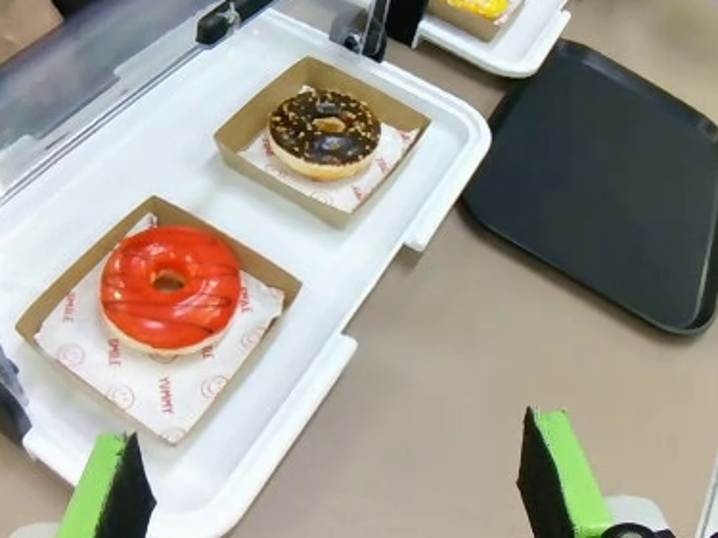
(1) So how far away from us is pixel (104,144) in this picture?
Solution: 54.2 cm
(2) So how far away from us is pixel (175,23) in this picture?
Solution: 38.6 cm
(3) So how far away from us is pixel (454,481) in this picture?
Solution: 44.1 cm
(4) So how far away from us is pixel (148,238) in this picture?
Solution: 45.3 cm
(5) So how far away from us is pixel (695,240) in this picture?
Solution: 62.5 cm
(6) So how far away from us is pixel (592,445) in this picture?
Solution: 47.7 cm
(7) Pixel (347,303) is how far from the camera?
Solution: 49.4 cm
